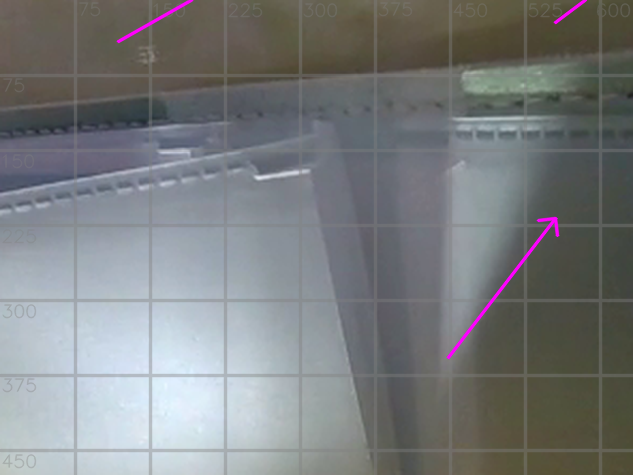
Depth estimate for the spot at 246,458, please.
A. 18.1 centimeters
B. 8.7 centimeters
B
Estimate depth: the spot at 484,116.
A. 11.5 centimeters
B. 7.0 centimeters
B
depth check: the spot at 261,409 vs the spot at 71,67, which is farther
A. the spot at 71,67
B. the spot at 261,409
A
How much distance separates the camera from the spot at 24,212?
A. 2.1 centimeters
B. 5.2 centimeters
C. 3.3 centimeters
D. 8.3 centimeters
D
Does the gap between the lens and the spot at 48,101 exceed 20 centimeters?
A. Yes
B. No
B
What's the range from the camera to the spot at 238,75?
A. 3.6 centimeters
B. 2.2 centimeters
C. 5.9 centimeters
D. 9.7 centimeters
D
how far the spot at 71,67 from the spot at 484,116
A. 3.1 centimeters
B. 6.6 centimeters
B
